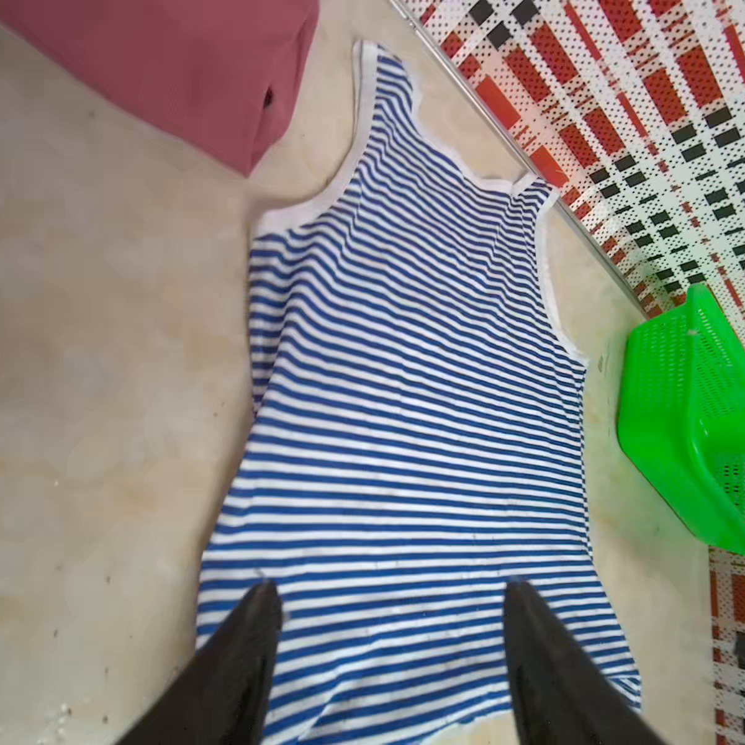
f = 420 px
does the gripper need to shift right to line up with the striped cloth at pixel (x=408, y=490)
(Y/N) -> Y.
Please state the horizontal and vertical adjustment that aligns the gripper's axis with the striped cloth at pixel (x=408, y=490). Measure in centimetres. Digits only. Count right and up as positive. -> [1.9, -13.2]
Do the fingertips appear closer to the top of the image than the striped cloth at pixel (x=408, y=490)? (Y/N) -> N.
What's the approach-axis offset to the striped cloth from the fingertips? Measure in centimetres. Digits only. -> 18.5
